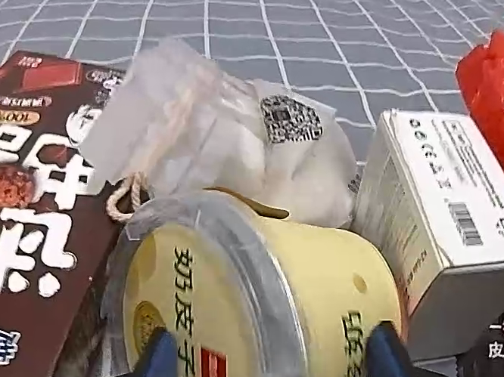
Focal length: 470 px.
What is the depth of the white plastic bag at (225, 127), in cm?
17.9
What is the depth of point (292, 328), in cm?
9.7
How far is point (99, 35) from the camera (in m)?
0.317
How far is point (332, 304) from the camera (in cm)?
10.9
